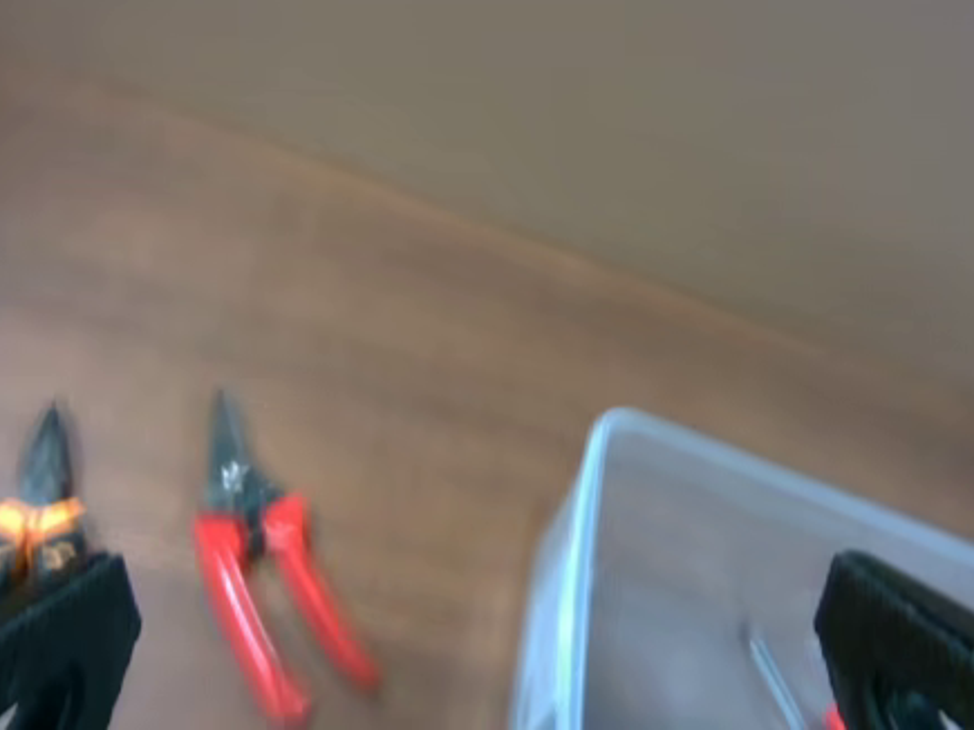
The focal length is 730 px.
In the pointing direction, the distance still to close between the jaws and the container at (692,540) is 218mm.
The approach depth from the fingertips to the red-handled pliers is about 188mm.
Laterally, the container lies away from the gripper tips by 108mm to the right.
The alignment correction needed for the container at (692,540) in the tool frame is 108mm to the right and 191mm down.
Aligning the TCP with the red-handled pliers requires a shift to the left.
